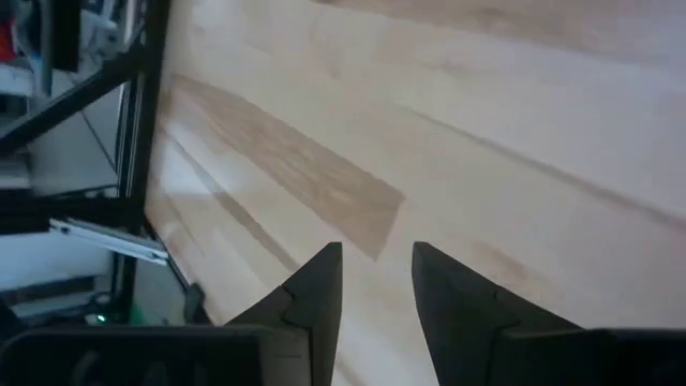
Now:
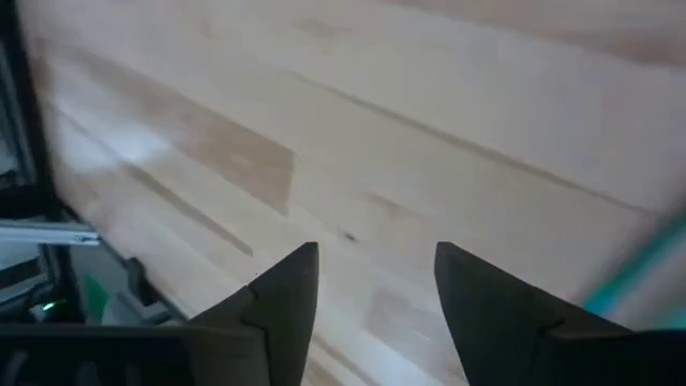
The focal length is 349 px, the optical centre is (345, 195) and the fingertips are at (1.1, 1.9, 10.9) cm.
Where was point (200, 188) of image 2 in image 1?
[288, 222]
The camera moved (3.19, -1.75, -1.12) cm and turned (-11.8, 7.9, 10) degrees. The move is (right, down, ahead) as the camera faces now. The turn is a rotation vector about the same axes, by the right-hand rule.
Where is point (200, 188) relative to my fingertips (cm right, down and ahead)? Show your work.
Same point in image 1: (288, 222)
Lens distortion: small
Without the rotation = (288, 222) rotated by (11.8, -7.9, -10) degrees = (236, 164)
Shift in x = 236 − 200 = 36 px
Pixels from centre = 236 − 345 = -109 px
Depth = (focal length × move right − pixels from centre × move ahead) / shift = (349 × 3.19 − (-109) × (-1.12)) / 36 = (1113.31 − 122.08) / 36 = 991.23 / 36 = 27.5 cm
Right of the camera = (x − centre x) × depth / focal length = (200 − 345) × 27.5 / 349 = -11.4 cm
Down from the camera = (y − centre y) × depth / focal length = (188 − 195) × 27.5 / 349 = -0.6 cm
Offset = (right, down, depth) − fingertips = (-11.4, -0.6, 27.5) − (1.1, 1.9, 10.9) = (-12.5, -2.5, 16.6) cm
Between the fingers? no
